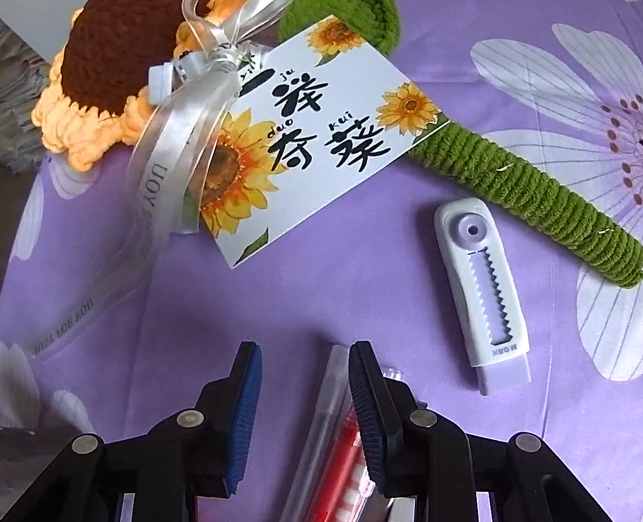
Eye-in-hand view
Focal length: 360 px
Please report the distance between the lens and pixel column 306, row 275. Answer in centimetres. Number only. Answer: 15.5
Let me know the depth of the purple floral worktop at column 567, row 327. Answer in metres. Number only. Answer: 0.122
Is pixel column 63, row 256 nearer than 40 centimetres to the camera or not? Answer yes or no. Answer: yes
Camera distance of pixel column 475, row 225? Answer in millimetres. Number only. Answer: 127
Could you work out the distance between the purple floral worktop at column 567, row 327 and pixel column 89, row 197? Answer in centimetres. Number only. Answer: 28.9
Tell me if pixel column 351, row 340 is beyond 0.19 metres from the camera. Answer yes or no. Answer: no
